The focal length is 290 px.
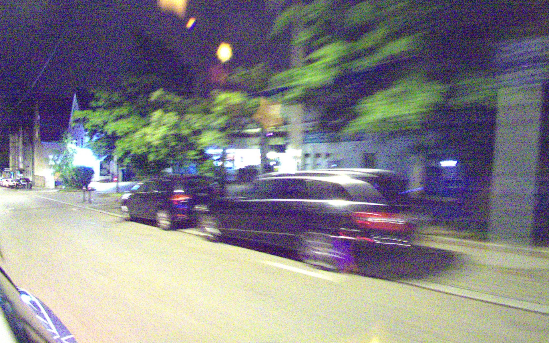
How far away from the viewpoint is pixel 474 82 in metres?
4.83

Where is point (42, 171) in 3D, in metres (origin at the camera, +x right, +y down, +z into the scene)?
(-36.91, 0.10, 46.21)

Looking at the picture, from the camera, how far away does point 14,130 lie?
74.3 meters

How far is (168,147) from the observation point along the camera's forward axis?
14547 mm

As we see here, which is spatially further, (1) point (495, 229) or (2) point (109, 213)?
(2) point (109, 213)

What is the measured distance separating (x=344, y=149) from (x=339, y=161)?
3.21 ft

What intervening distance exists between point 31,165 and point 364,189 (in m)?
67.1

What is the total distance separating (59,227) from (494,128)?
1134 cm

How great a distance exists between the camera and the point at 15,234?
754cm

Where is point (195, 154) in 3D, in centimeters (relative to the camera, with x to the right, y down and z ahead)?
(-324, -66, 1240)

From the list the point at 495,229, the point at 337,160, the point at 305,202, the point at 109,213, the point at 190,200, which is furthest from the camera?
the point at 337,160

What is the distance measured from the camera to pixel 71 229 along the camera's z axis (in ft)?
26.9

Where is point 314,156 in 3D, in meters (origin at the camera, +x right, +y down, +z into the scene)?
(3.74, -1.13, 24.35)

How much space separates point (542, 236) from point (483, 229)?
1.02 meters

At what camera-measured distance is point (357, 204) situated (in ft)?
13.2

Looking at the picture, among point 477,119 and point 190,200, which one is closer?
point 477,119

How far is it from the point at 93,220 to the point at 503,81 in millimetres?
11524

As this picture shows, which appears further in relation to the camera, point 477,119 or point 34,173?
point 34,173

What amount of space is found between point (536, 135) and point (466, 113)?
5.50 feet

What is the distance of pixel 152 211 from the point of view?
26.4ft

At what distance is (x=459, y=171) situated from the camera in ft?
56.1

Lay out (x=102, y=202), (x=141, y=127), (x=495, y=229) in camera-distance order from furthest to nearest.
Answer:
(x=102, y=202)
(x=141, y=127)
(x=495, y=229)

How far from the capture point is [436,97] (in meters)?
4.73
